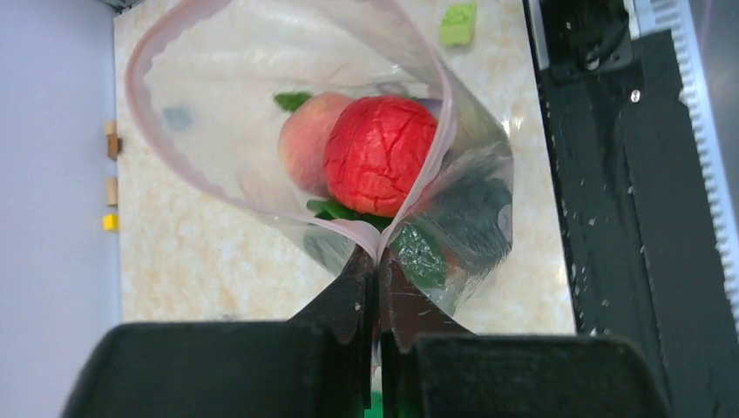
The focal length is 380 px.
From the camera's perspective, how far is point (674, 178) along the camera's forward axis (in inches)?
13.10

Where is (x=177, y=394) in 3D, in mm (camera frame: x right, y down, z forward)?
(-16, 15, 30)

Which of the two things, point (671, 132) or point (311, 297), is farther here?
point (311, 297)

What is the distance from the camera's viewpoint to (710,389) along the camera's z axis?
315mm

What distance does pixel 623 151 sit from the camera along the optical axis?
0.35 m

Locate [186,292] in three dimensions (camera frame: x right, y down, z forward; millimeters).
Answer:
(-297, 130, 587)

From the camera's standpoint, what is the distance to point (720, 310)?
314mm

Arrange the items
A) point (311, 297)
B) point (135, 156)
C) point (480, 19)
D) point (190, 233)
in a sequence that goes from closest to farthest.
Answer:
point (480, 19) → point (311, 297) → point (190, 233) → point (135, 156)

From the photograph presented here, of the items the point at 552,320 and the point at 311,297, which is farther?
the point at 311,297

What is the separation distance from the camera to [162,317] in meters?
0.61

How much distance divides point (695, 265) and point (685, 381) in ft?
0.33

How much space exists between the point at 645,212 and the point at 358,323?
1.191 ft

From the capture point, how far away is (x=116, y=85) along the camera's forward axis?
699mm

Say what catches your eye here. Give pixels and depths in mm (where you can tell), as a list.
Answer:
- pink zipper [448, 96]
- food [380, 154]: 182 mm

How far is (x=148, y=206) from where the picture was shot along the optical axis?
25.09 inches

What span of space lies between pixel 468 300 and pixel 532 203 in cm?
12.3

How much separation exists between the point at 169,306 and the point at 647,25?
719mm

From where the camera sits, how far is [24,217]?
578mm
